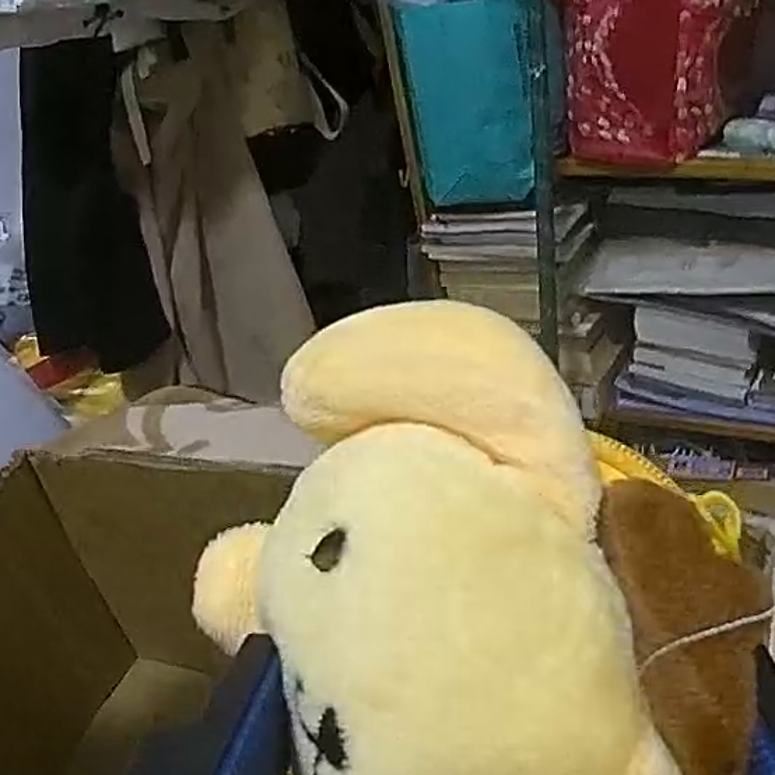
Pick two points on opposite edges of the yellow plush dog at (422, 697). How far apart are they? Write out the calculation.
Real span ~ 4.6 cm
Edges: (292, 744), (633, 623)
Span in the image = sqrt((633 - 292)**2 + (744 - 623)**2) = 362 px
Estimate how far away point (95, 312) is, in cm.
104.3
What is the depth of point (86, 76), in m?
0.908
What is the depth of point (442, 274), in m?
1.076
